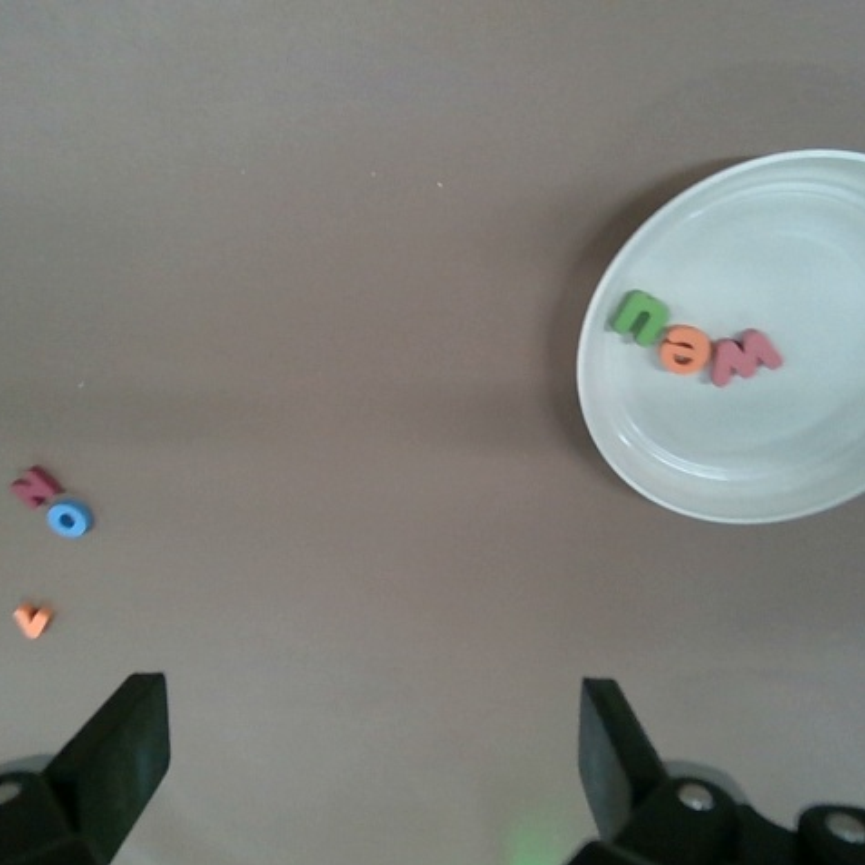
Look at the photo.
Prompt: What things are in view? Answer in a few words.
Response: Toy letters, a plate and gripper fingers

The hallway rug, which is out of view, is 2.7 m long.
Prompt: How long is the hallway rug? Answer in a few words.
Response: 2.7 m long

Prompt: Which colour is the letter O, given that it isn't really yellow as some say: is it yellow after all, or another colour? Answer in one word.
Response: Blue

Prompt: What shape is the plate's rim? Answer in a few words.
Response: Round, cut off by the photo's edge

Prompt: Looking at this wrist-camera photo, should the end effector go up or down to be pointed right at the beige plate at (858,454)?
Response: Up

Prompt: Along the approach direction, how far is the beige plate at (858,454) past the fingertips in m?
Response: 0.224 meters

